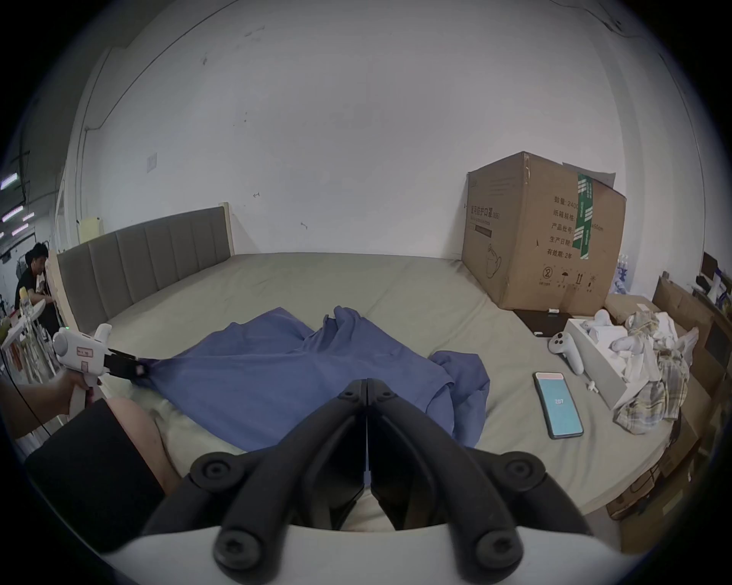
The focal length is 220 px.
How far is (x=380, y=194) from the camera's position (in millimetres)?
1099

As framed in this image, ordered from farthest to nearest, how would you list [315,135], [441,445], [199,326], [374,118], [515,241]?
[315,135]
[374,118]
[515,241]
[199,326]
[441,445]

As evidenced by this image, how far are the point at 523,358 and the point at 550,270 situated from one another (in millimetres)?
351

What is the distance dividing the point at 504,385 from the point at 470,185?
101.5 centimetres

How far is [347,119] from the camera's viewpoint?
94.4 centimetres

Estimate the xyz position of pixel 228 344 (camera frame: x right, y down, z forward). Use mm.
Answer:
(-321, 121, 433)

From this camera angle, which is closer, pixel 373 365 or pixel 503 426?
pixel 503 426

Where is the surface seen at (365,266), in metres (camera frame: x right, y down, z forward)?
(0.000, -0.125, 1.002)

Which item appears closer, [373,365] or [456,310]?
[373,365]

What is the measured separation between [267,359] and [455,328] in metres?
0.446

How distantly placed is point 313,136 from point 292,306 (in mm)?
1015

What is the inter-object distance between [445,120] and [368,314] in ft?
3.634

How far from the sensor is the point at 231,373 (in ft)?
1.133

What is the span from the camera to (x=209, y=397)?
0.282 meters

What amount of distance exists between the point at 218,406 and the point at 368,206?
1.123 meters

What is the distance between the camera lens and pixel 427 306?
627 mm

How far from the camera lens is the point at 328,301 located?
661mm

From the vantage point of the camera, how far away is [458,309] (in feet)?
2.016

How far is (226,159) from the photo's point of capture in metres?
1.103

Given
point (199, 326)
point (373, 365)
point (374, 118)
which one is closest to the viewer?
point (373, 365)

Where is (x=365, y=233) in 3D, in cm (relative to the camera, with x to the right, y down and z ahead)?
(0.0, -33.6, 120.0)

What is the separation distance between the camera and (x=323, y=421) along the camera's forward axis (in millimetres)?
72
